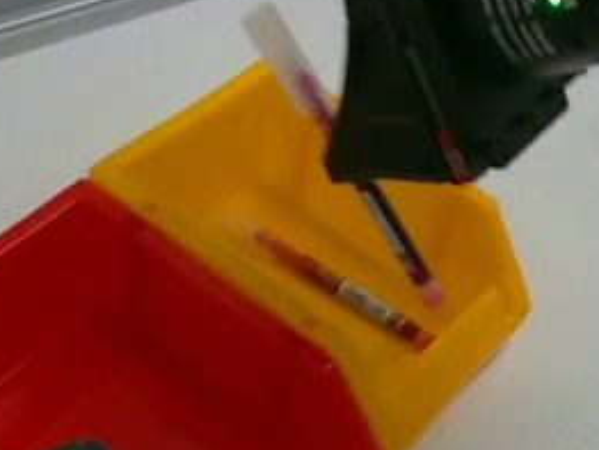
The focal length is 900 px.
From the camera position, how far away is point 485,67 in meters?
0.28

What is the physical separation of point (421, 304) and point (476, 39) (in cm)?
20.9

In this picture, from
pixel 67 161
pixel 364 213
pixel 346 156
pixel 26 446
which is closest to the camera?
pixel 346 156

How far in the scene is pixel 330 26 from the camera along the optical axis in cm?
61.5

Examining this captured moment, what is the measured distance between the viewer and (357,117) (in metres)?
0.34

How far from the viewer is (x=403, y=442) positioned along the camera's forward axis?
15.03 inches

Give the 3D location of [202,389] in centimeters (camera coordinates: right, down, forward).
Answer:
(-4.5, 7.7, 41.8)

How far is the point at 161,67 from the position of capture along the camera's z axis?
570 millimetres

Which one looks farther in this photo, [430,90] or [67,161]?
[67,161]

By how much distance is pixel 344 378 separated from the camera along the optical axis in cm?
35.7

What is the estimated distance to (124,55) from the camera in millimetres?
574

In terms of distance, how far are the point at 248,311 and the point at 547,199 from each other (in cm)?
23.8

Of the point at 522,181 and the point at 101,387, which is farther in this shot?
the point at 522,181

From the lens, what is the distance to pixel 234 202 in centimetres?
49.5

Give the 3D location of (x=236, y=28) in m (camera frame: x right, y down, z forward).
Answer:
(-0.038, -0.123, 0.602)

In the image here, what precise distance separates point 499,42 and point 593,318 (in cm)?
25.1

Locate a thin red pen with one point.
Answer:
(339,284)
